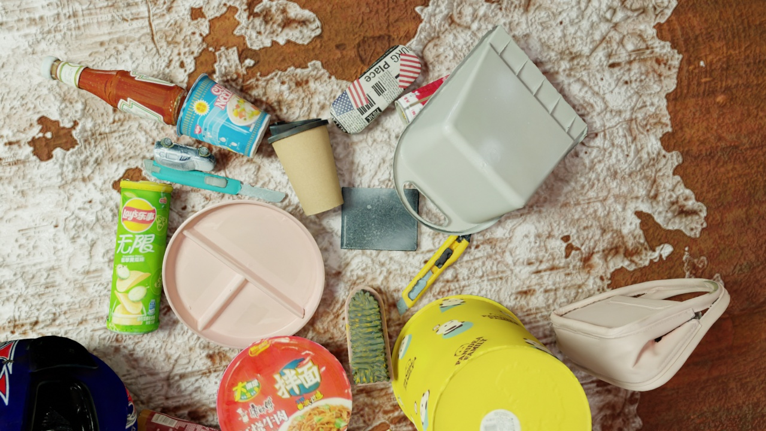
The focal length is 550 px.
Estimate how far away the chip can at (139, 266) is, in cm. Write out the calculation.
Opposite edges: (146, 181), (131, 335)
True span across the line of sight: about 22.4 cm
Apparent span = sqrt((146 - 131)^2 + (335 - 181)^2) = 155 px
Distance = focal length * true span / apparent span = 550 * 22.4 / 155 = 79.5 cm
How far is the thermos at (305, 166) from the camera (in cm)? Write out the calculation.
Opposite edges: (296, 121), (314, 214)
True span across the line of sight: about 14.0 cm
Apparent span = sqrt((314 - 296)^2 + (214 - 121)^2) = 95 px
Distance = focal length * true span / apparent span = 550 * 14.0 / 95 = 81.1 cm
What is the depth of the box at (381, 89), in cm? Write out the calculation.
Opposite edges: (335, 125), (414, 53)
True span across the line of sight: about 16.3 cm
Apparent span = sqrt((414 - 335)^2 + (125 - 53)^2) = 107 px
Distance = focal length * true span / apparent span = 550 * 16.3 / 107 = 83.8 cm
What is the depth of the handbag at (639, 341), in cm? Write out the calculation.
Opposite edges: (557, 345), (729, 302)
True span across the line of sight: about 25.5 cm
Apparent span = sqrt((729 - 557)^2 + (345 - 302)^2) = 177 px
Distance = focal length * true span / apparent span = 550 * 25.5 / 177 = 79.2 cm
